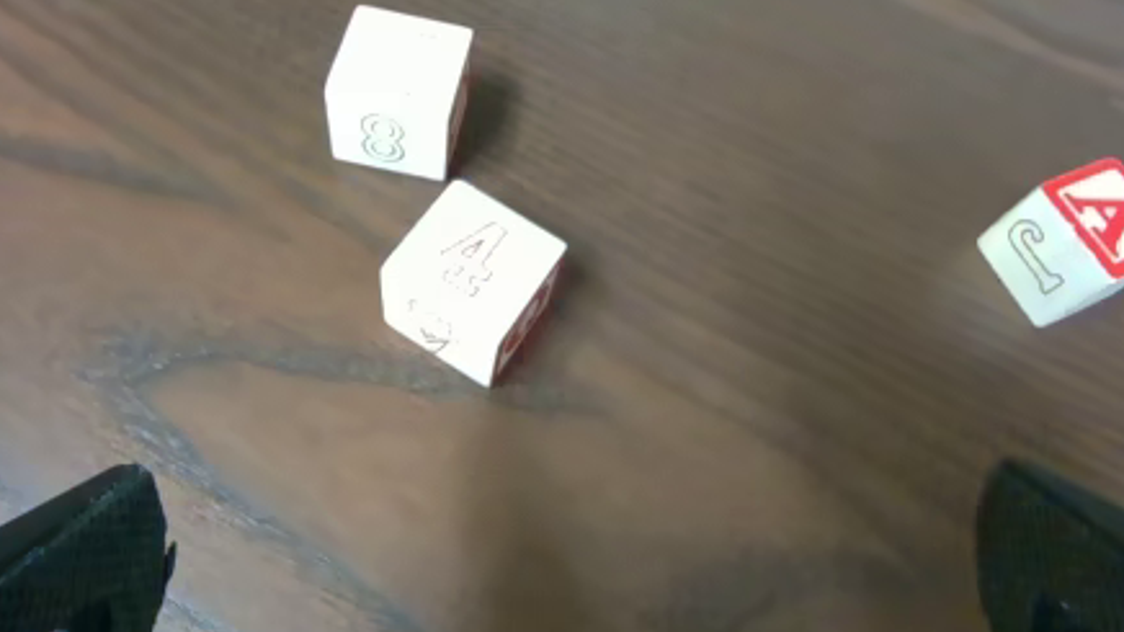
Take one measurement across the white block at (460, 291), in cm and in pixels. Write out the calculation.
Physical size ≈ 3.8 cm
Endpoints: (424, 347), (513, 211)
Size in the image = √((513 - 424)² + (347 - 211)²) = 163 px
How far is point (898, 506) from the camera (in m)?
0.195
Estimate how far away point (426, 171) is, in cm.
21.7
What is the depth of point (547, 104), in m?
0.240
